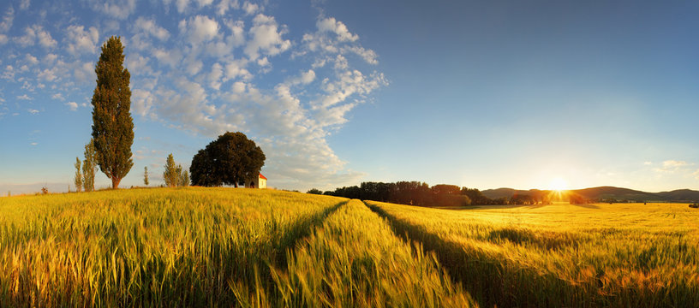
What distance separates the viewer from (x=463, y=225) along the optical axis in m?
6.95

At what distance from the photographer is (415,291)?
4.84 feet

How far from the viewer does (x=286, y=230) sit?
408 centimetres

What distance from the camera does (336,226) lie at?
430 cm

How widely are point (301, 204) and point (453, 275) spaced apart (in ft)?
25.8

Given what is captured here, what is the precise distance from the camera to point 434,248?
473cm

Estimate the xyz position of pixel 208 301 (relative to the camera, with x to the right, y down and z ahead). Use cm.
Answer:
(-114, 120, 200)

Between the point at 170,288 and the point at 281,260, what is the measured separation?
1302 mm

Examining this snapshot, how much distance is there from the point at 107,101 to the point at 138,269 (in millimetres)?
38556

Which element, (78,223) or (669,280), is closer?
(669,280)

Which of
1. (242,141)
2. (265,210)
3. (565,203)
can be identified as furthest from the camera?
(565,203)

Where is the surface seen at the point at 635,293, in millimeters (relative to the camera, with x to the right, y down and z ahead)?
(2406, 1179, 2080)

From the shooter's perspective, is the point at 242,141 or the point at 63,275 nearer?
the point at 63,275

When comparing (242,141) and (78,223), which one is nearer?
(78,223)

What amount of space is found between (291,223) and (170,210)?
3035 millimetres

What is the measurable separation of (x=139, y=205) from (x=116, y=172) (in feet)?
102

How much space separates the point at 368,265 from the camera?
2195mm

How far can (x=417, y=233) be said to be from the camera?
6039 mm

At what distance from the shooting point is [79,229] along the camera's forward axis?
11.0ft

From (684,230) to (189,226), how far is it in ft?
34.7

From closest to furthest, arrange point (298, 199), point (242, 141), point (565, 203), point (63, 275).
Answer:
point (63, 275)
point (298, 199)
point (242, 141)
point (565, 203)

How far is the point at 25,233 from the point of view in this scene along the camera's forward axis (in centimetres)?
349

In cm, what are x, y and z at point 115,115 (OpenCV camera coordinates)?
(-2800, -456, 2952)
